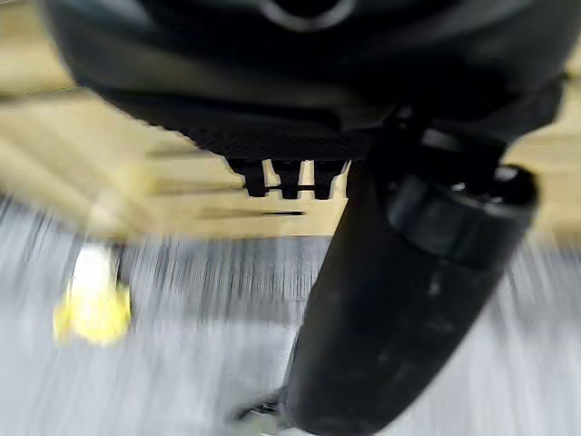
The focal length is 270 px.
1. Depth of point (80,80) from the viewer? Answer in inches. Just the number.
2.0
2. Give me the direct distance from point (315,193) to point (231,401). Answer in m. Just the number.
0.565
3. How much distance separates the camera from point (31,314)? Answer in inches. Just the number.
24.0
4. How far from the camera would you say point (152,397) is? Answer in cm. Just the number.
56.1
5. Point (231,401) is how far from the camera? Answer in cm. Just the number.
56.3
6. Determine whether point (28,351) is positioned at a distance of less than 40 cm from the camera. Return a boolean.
false
